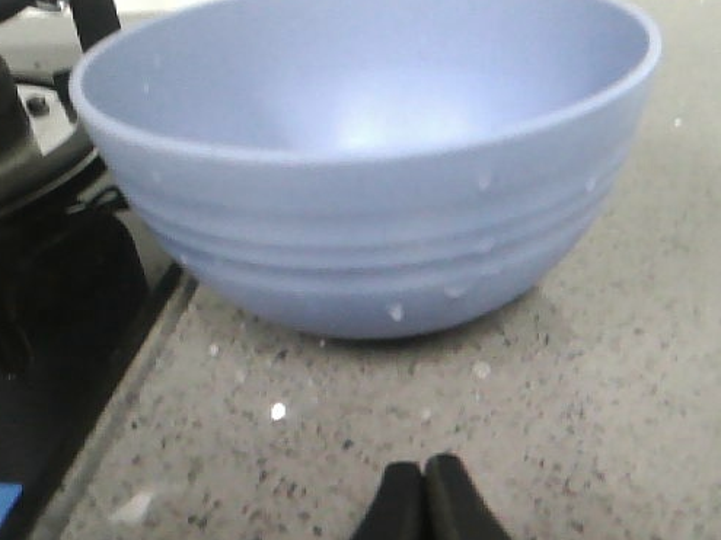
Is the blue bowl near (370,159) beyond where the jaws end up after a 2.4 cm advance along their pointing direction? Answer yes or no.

Yes

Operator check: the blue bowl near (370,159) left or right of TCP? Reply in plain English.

Relative to my fingers, the blue bowl near (370,159) is on my left.

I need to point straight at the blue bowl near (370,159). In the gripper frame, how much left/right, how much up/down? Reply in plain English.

The sideways and vertical offset from the gripper's axis to the blue bowl near (370,159) is 1.1 cm left and 5.2 cm up.

